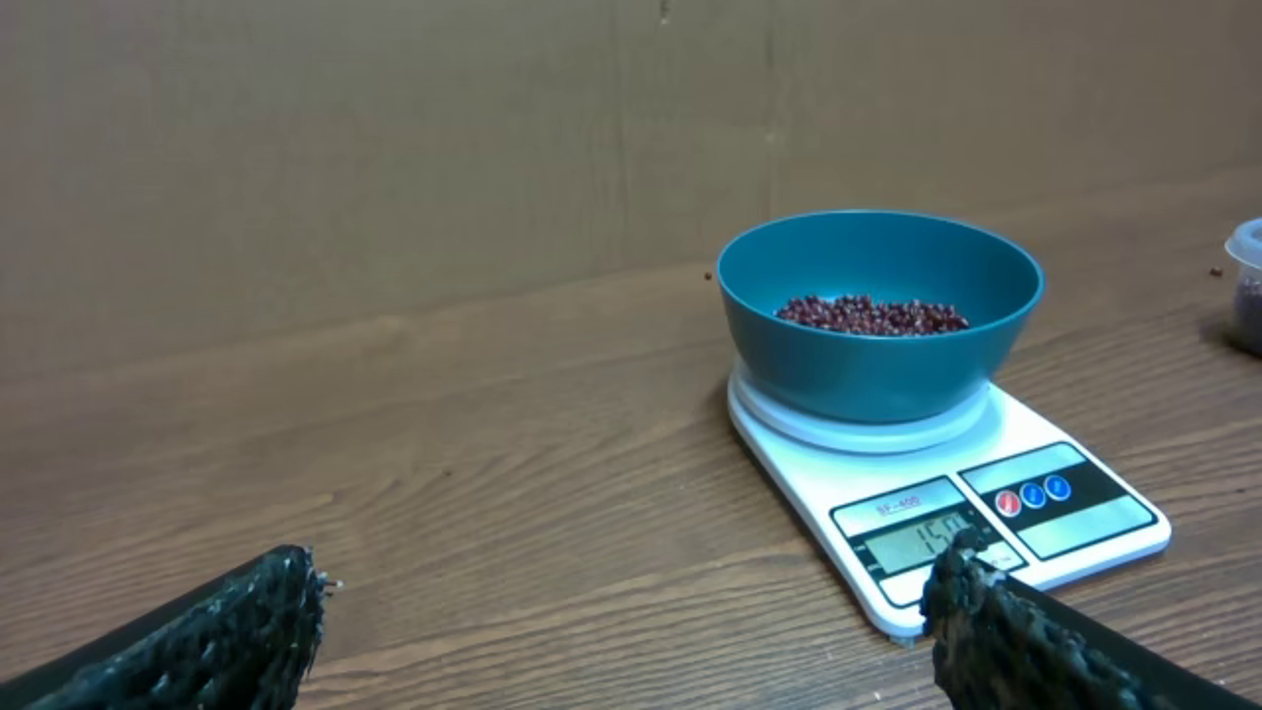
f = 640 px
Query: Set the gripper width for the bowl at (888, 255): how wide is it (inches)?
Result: 5.3 in
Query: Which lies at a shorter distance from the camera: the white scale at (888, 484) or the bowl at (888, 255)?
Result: the white scale
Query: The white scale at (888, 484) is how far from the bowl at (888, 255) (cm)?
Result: 16.7 cm
